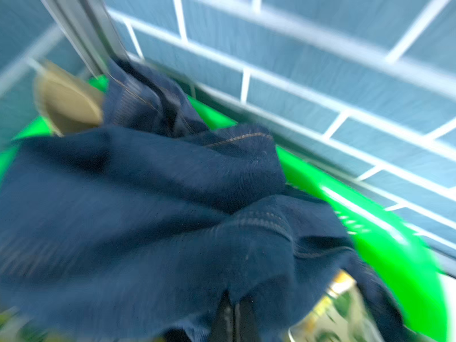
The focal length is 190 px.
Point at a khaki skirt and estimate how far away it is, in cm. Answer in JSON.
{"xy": [66, 109], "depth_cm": 18.7}
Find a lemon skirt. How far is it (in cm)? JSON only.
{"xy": [335, 311], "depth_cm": 14.5}
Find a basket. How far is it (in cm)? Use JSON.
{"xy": [380, 236], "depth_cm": 18.7}
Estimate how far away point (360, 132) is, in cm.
19.5
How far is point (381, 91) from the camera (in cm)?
15.5
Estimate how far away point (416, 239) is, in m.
0.170
